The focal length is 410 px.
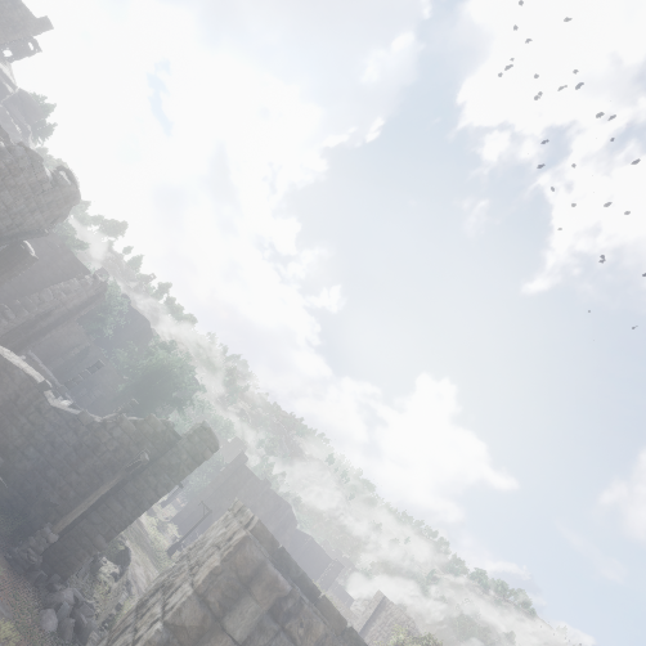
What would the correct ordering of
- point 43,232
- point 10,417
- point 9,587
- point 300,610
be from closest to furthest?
point 300,610, point 9,587, point 43,232, point 10,417

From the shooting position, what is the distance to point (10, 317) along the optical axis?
19.4 meters

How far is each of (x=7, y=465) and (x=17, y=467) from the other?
0.33m

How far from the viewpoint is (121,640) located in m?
8.16

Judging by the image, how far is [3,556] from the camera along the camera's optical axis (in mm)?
13620

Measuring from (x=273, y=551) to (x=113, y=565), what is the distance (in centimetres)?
1755

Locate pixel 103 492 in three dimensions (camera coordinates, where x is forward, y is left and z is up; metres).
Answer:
(15.09, 7.65, -5.87)

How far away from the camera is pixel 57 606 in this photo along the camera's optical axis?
1404cm

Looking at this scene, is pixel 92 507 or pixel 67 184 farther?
pixel 92 507

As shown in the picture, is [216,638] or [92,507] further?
[92,507]

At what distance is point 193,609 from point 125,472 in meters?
9.22

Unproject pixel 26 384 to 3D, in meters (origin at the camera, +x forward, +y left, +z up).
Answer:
(16.14, 11.12, -2.24)

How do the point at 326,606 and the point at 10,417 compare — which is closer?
the point at 326,606

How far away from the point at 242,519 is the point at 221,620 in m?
1.76

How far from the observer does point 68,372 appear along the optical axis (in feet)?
137

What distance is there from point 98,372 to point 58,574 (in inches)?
1207

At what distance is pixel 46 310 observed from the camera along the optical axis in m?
22.1

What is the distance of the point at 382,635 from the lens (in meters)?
43.4

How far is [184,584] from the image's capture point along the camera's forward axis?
8220mm

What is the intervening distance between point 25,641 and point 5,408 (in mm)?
7727

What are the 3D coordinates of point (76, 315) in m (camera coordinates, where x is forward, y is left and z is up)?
(25.71, 14.90, 0.52)

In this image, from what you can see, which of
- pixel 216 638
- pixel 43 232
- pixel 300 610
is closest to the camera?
pixel 216 638

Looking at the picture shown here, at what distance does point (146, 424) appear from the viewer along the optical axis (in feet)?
57.6
